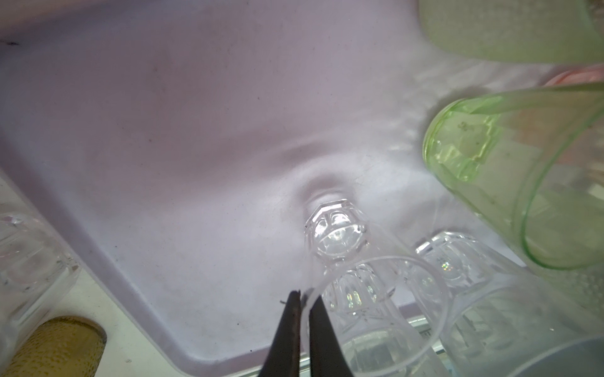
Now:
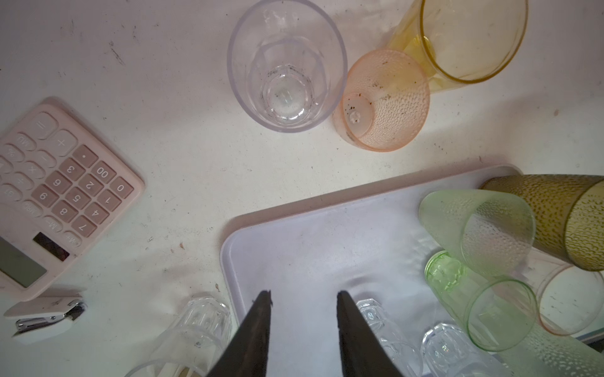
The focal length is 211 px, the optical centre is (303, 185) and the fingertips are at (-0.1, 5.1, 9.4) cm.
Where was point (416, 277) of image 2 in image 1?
[406, 156]
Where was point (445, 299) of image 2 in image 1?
[468, 181]
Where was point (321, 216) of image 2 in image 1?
[189, 14]
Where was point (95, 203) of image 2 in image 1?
out of view
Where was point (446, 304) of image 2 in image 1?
[466, 193]
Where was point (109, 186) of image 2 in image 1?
out of view
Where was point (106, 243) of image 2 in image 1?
out of view
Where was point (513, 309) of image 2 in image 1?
out of view
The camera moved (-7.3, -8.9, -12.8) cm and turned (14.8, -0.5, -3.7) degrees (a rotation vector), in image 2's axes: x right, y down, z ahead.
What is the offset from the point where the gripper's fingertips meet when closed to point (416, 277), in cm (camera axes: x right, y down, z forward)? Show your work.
In image 1: (406, 156)
Lens distortion: small, but non-square pixels can throw off triangulation
Depth ~ 27.6 cm
Right of the camera ~ 14.7 cm
Down from the camera ~ 11.3 cm
From the fingertips = (right, down, depth) - fingertips = (14.7, 11.3, 27.6) - (-0.1, 5.1, 9.4) = (14.8, 6.2, 18.2) cm
Would closing now pinch that exact spot? no
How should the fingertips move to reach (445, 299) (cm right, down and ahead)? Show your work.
In image 1: (468, 181)
Lens distortion: small, but non-square pixels can throw off triangulation
Depth ~ 23.2 cm
Right of the camera ~ 15.6 cm
Down from the camera ~ 11.8 cm
From the fingertips = (right, down, depth) - fingertips = (15.6, 11.8, 23.2) - (-0.1, 5.1, 9.4) = (15.7, 6.7, 13.8) cm
Would closing now pinch that exact spot? no
